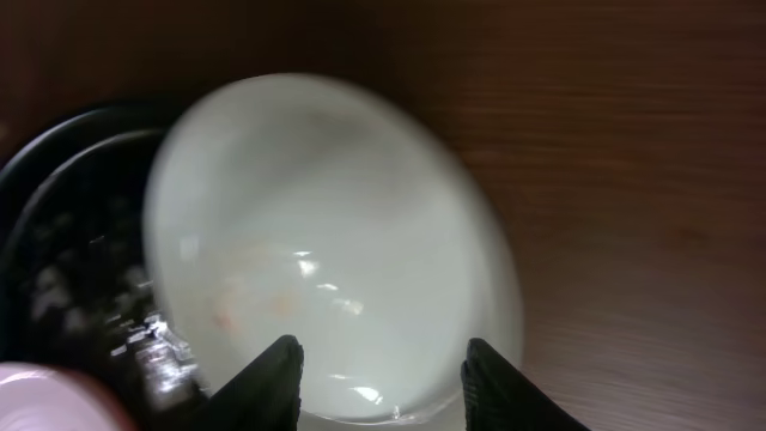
Hey, is the hand aimed at the white plate located at (x=326, y=240) to within about 10 millimetres?
No

The white plate located at (x=326, y=240): how far in front of the fingers, along the direction the hand points in mm?
99 millimetres

